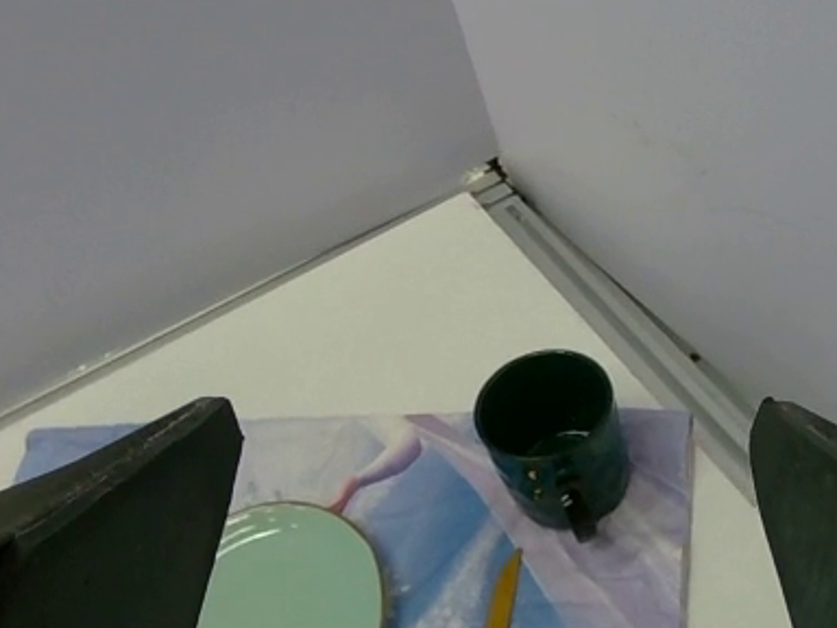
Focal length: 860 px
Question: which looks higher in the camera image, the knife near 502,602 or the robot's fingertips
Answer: The robot's fingertips.

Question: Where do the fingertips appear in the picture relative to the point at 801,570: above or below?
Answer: Above.

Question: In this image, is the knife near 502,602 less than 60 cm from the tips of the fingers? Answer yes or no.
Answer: Yes.

